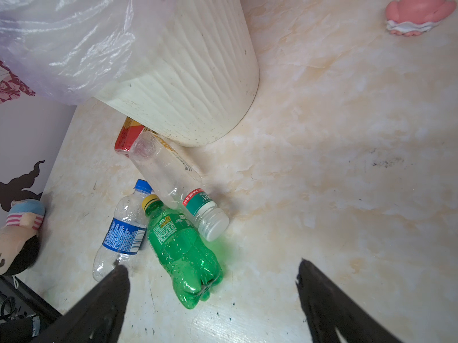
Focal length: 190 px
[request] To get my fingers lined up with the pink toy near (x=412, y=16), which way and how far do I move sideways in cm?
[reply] 22.9 centimetres right
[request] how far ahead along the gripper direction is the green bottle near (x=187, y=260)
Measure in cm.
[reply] 10.1 centimetres
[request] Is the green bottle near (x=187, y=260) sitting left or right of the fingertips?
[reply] Left
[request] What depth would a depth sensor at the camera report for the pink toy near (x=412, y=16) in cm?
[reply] 22.4 centimetres
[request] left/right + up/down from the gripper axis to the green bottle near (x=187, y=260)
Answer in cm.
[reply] 3.4 centimetres left, 11.6 centimetres down
